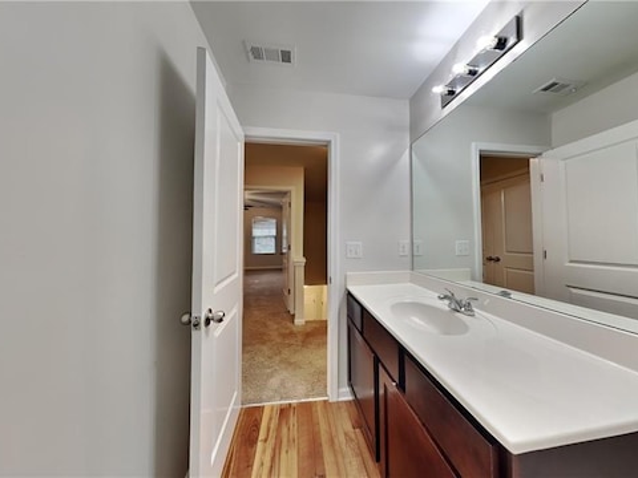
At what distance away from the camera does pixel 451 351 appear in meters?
0.90

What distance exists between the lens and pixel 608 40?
91 centimetres

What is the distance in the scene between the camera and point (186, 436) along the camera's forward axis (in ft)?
4.42

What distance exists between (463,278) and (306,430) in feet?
4.30

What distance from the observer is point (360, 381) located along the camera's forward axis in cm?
166

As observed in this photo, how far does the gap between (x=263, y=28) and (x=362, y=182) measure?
1094 millimetres

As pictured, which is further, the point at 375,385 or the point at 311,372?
the point at 311,372

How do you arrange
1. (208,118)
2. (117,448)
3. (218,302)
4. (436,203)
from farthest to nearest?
(436,203)
(218,302)
(208,118)
(117,448)

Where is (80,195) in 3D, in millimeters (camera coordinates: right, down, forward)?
(-559, -101, 662)

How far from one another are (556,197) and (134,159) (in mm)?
1554

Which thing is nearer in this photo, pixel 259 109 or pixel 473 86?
pixel 473 86

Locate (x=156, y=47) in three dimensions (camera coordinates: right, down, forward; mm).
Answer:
(-588, -694, 1017)

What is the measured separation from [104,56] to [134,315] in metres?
0.74

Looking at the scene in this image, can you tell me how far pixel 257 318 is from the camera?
3998 mm

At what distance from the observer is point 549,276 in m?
1.11

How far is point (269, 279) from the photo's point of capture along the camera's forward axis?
24.6 feet

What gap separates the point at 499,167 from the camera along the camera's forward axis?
140 centimetres

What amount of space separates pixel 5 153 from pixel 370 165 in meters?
1.88

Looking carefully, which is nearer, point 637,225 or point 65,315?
point 65,315

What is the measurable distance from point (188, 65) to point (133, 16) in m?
0.48

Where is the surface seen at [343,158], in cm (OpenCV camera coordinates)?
(18, -59, 204)

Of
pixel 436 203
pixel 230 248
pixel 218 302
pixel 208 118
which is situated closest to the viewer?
pixel 208 118

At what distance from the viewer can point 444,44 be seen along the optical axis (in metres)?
1.55
